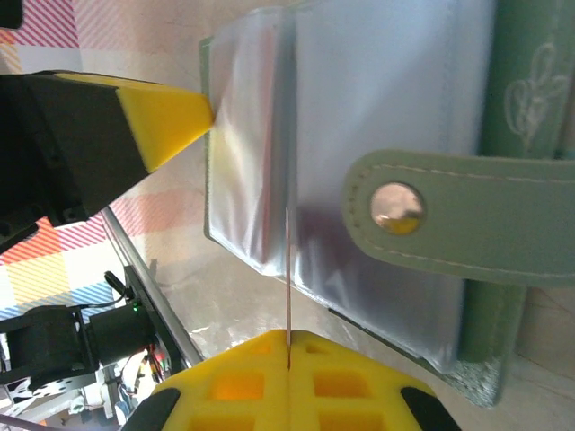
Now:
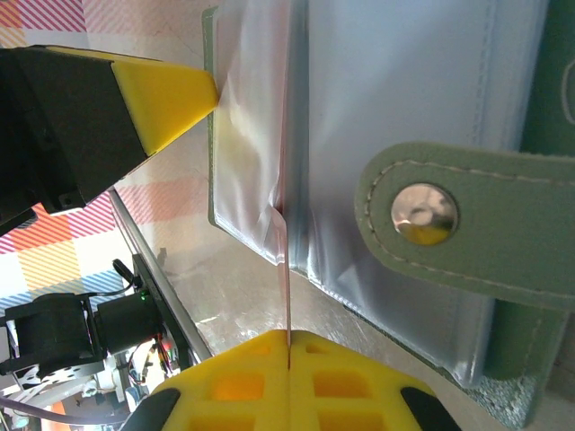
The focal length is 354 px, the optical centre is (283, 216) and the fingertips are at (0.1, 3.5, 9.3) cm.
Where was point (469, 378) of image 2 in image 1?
[446, 365]
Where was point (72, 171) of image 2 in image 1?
[76, 187]
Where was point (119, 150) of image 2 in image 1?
[122, 168]
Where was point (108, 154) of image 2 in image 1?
[111, 172]
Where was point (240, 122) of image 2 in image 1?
[232, 140]
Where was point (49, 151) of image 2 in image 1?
[56, 169]
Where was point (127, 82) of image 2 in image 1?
[130, 106]
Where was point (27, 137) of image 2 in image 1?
[32, 155]
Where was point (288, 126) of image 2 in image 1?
[274, 145]
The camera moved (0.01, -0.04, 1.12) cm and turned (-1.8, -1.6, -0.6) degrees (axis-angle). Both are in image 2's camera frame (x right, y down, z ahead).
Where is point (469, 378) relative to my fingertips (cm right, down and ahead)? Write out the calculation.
In image 1: (446, 365)
Lens distortion: small
With the camera's turn undone = (446, 365) rotated by (1.8, 1.6, 0.6) degrees = (454, 356)
Parallax in y = 356 - 378 = -22 px
Pixels from centre = 356 - 216 = 140 px
Depth = (focal length · move down - pixels from centre · move ahead) / parallax = (354 · (-0.04) - 140 · 1.12) / (-22) = (-14.16 - 156.8) / (-22) = -170.96 / (-22) = 7.8 cm
Right of the camera = (x - centre x) · depth / focal length = (469 - 283) · 7.8 / 354 = 4.1 cm
Down from the camera = (y - centre y) · depth / focal length = (378 - 216) · 7.8 / 354 = 3.6 cm
From the fingertips = (right, down, depth) - fingertips = (4.1, 3.6, 7.8) - (0.1, 3.5, 9.3) = (4.0, 0.1, -1.5) cm
Between the fingers? maybe
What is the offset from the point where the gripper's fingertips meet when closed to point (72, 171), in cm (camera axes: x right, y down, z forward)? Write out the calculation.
In image 1: (76, 187)
Lens distortion: small
With the camera's turn undone = (76, 187) rotated by (1.8, 1.6, 0.6) degrees = (89, 174)
Parallax in x = 89 - 72 = 17 px
Pixels from centre = 89 - 283 = -194 px
Depth = (focal length · move right - pixels from centre · move ahead) / parallax = (354 · 0.01 - (-194) · 1.12) / 17 = (3.54 - (-217.28)) / 17 = 220.82 / 17 = 13.0 cm
Right of the camera = (x - centre x) · depth / focal length = (72 - 283) · 13.0 / 354 = -7.7 cm
Down from the camera = (y - centre y) · depth / focal length = (171 - 216) · 13.0 / 354 = -1.7 cm
From the fingertips = (right, down, depth) - fingertips = (-7.7, -1.7, 13.0) - (0.1, 3.5, 9.3) = (-7.8, -5.2, 3.7) cm
Between the fingers? no
